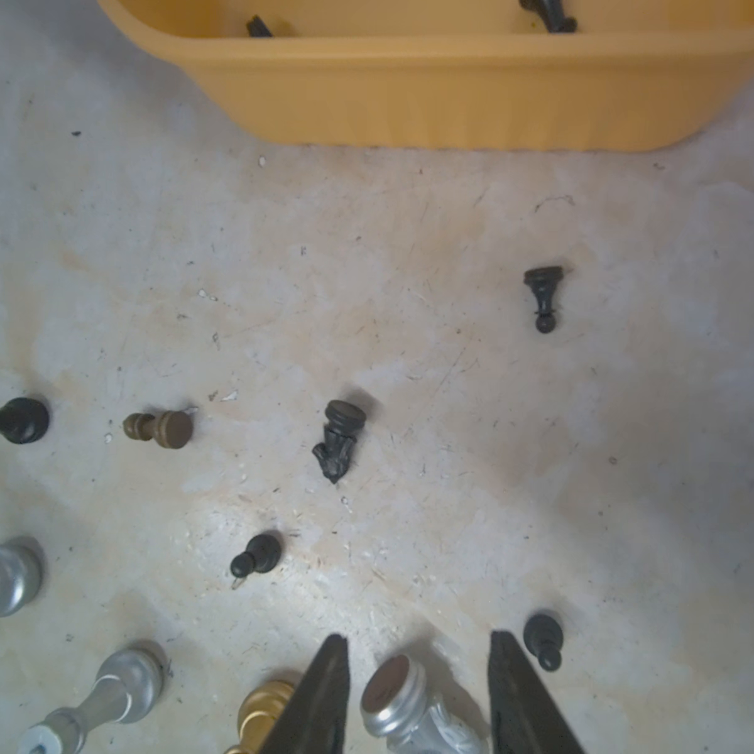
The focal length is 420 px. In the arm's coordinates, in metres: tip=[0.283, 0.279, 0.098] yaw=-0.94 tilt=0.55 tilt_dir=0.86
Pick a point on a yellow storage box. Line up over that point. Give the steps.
Yellow storage box: at (433, 74)
Spot straight below the gripper: (450, 535)
Gap right in the picture ≈ -0.002 m
Gap up in the picture ≈ 0.144 m
Picture right, in the arm's axes = (cos(yaw), sin(yaw)) = (cos(-0.94), sin(-0.94)) = (0.590, -0.808)
Picture up, in the arm's axes = (-sin(yaw), cos(yaw)) = (0.808, 0.590)
Move = gap right × picture right + gap up × picture up = -0.002 × (0.590, -0.808) + 0.144 × (0.808, 0.590) = (0.115, 0.087) m
Target = tip + move = (0.283, 0.279) + (0.115, 0.087) = (0.398, 0.366) m
Length of the move = √(0.115² + 0.087²) = 0.144 m
Lined up already (within 0.02 m)? 0.144 ≥ 0.02, so no
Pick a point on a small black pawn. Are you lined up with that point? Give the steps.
Small black pawn: at (22, 420)
Spot straight below the gripper: (450, 535)
Gap right in the picture ≈ -0.199 m
Gap up in the picture ≈ 0.044 m
Picture right, in the arm's axes = (cos(yaw), sin(yaw)) = (cos(-0.94), sin(-0.94)) = (0.590, -0.808)
Picture up, in the arm's axes = (-sin(yaw), cos(yaw)) = (0.808, 0.590)
Move = gap right × picture right + gap up × picture up = -0.199 × (0.590, -0.808) + 0.044 × (0.808, 0.590) = (-0.082, 0.187) m
Target = tip + move = (0.283, 0.279) + (-0.082, 0.187) = (0.201, 0.466) m
Length of the move = √((-0.082)² + 0.187²) = 0.204 m
Lined up (within 0.02 m)? 0.204 ≥ 0.02, so no
